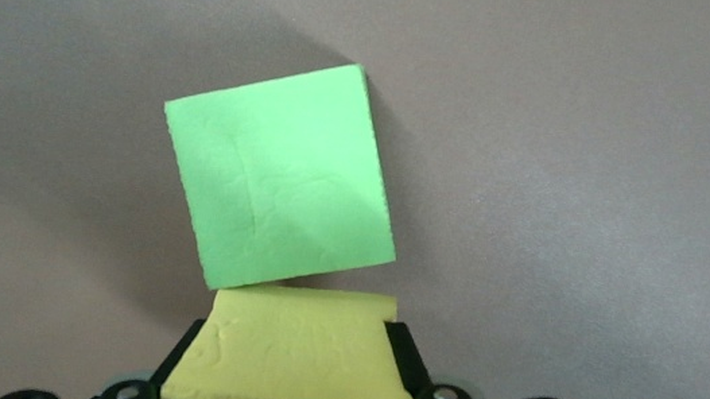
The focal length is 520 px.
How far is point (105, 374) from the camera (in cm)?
23.1
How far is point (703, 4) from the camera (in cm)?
20.2
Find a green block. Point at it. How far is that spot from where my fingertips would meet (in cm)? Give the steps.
Where the fingertips would meet: pixel (300, 363), depth ≈ 16.4 cm
Green block: pixel (278, 190), depth ≈ 15.6 cm
Ahead = object depth − fingertip depth = 15.6 − 16.4 = -0.8 cm
Right of the fingertips ≈ -0.6 cm
Down from the fingertips ≈ -5.5 cm
Straight-line distance = √(ahead² + right² + down²) = √((-0.8)² + (-0.6)² + (-5.5)²) = 5.6 cm
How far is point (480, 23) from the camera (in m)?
0.205
